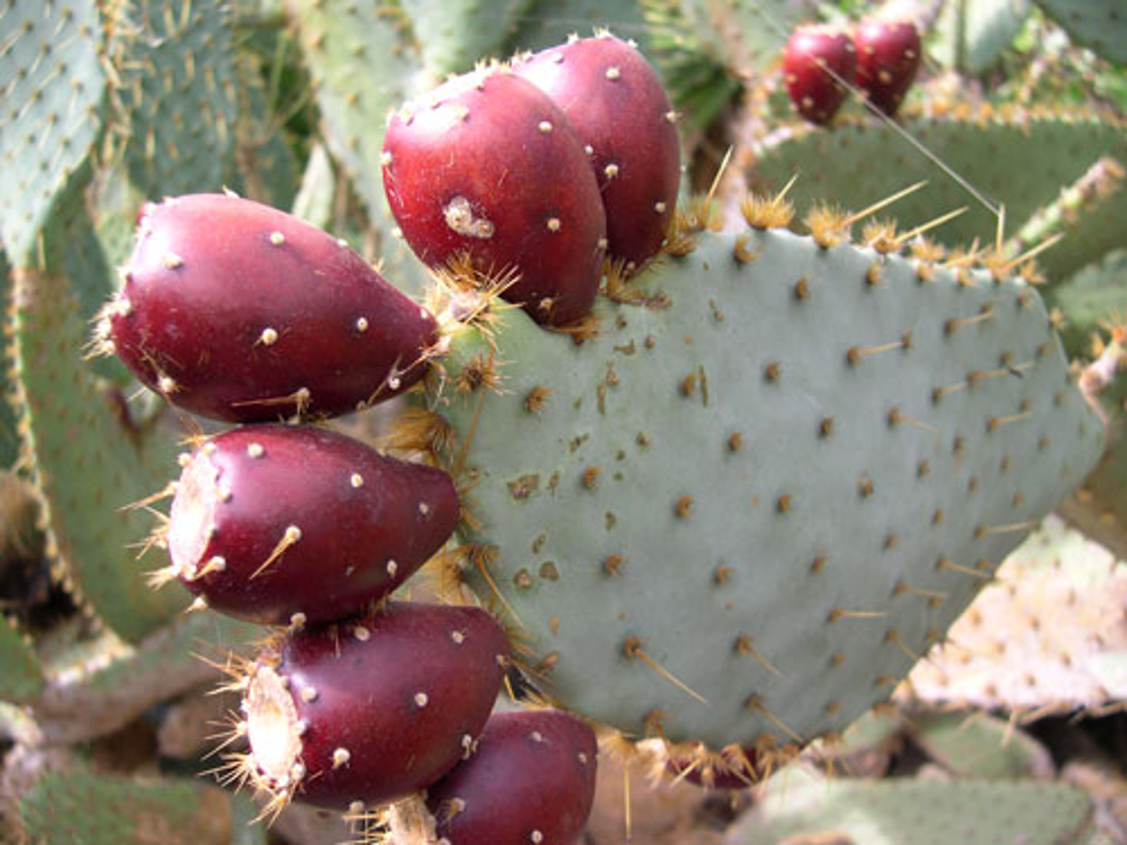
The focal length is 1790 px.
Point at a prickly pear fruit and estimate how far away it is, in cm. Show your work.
Pixel: (260, 316)
Opposite edges: (125, 280), (422, 357)
Size in the image = √((422 − 125)² + (357 − 280)²) = 307 px
Actual size ≈ 7.9 cm
Distance = focal length × actual size ÷ size in the image = 1790 × 7.9 ÷ 307 = 46.1 cm
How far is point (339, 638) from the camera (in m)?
0.470
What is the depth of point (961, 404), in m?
0.670
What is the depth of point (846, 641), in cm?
64.2
